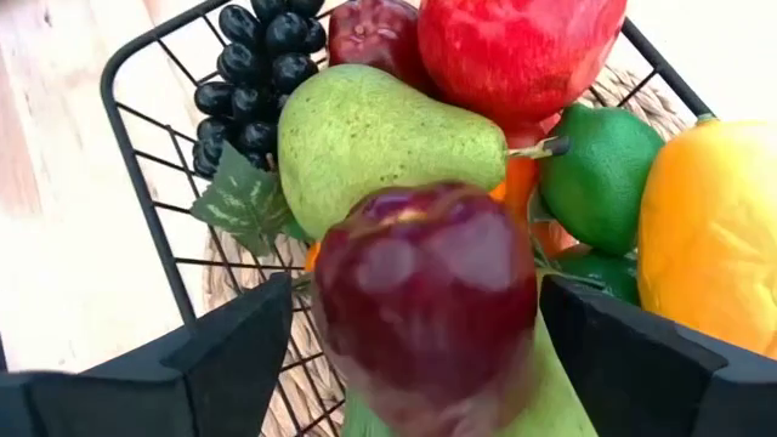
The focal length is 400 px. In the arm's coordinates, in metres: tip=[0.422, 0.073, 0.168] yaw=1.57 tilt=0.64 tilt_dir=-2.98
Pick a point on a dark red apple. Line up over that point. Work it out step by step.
Dark red apple: at (425, 307)
Where the gripper would land: (424, 287)
Error right in the picture ≈ 0.000 m
Error up in the picture ≈ -0.006 m
Picture right, in the arm's axes = (cos(yaw), sin(yaw)) = (cos(1.57), sin(1.57)) = (0.001, 1.000)
Picture up, in the arm's axes = (-sin(yaw), cos(yaw)) = (-1.000, 0.001)
Move = error right × picture right + error up × picture up = 0.000 × (0.001, 1.000) + (-0.006) × (-1.000, 0.001) = (0.006, 0.000) m
Target = tip + move = (0.422, 0.073) + (0.006, 0.000) = (0.428, 0.073) m
Distance to move = √(0.006² + 0.000²) = 0.006 m
Lined up before the move (within 0.02 m)? 0.006 < 0.02, so yes
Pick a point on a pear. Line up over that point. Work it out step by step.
Pear: at (370, 137)
Where the gripper would land: (424, 287)
Error right in the picture ≈ -0.018 m
Error up in the picture ≈ 0.054 m
Picture right, in the arm's axes = (cos(yaw), sin(yaw)) = (cos(1.57), sin(1.57)) = (0.001, 1.000)
Picture up, in the arm's axes = (-sin(yaw), cos(yaw)) = (-1.000, 0.001)
Move = error right × picture right + error up × picture up = -0.018 × (0.001, 1.000) + 0.054 × (-1.000, 0.001) = (-0.054, -0.018) m
Target = tip + move = (0.422, 0.073) + (-0.054, -0.018) = (0.368, 0.055) m
Distance to move = √((-0.054)² + (-0.018)²) = 0.057 m
Lined up before the move (within 0.02 m)? 0.057 ≥ 0.02, so no
